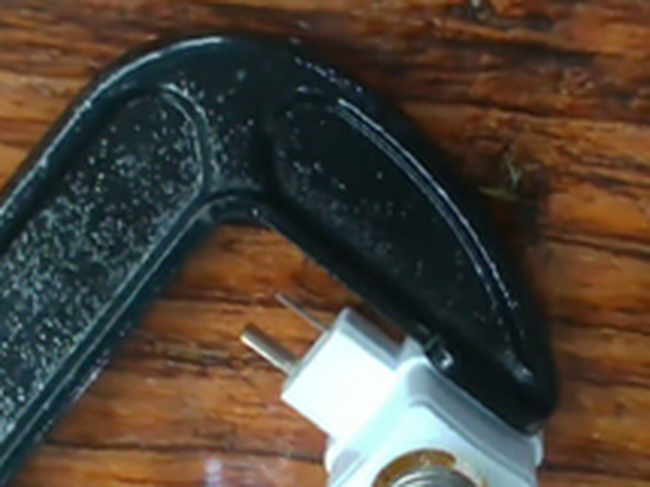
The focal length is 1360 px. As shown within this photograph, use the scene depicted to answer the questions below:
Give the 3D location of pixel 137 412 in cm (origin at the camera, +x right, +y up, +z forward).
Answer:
(-5.1, -4.6, 37.4)

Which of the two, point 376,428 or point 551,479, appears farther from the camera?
point 551,479

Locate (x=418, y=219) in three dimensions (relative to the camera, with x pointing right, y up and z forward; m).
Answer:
(0.023, 0.006, 0.334)

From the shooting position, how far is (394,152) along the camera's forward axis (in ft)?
1.084

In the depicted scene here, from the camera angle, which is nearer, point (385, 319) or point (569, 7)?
point (569, 7)

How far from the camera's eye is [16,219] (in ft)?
1.140

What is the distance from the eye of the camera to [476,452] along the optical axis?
1.052 feet

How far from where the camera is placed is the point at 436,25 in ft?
1.097

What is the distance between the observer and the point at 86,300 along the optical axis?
35.2cm

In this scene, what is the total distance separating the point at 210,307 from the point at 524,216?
86 mm

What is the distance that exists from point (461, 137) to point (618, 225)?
0.046 m

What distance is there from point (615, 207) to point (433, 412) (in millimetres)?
73

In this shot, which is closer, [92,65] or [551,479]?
[92,65]

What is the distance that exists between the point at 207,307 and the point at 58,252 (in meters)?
0.040

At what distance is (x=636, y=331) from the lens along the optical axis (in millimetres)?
353

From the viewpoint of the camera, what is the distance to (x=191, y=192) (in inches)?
13.38

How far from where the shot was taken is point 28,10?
1.127 ft

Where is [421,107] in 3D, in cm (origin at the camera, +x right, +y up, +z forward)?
(2.4, 3.4, 34.1)

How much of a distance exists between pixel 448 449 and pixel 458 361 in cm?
2.6

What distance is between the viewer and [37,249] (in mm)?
350

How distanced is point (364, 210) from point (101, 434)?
0.334 ft
